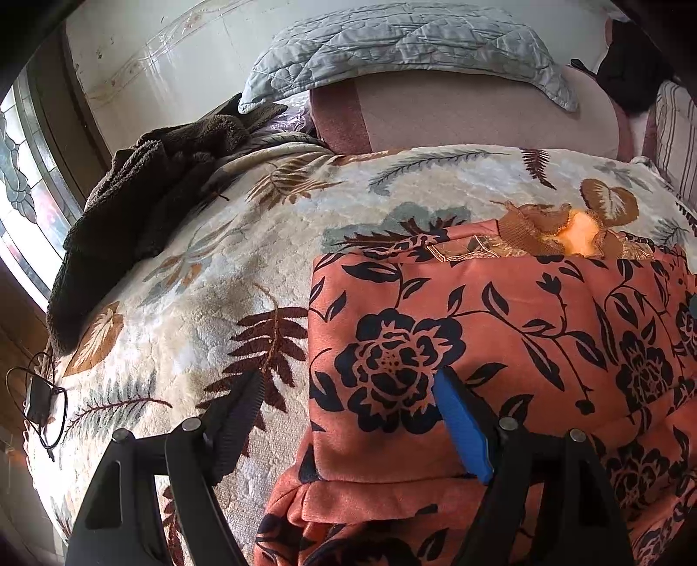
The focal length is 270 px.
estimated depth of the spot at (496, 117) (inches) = 13.9
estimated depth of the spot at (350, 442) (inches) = 4.2
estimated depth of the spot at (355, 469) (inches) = 3.8
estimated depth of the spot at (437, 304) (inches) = 6.3
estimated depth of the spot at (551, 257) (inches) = 6.1
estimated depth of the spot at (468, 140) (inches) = 15.7
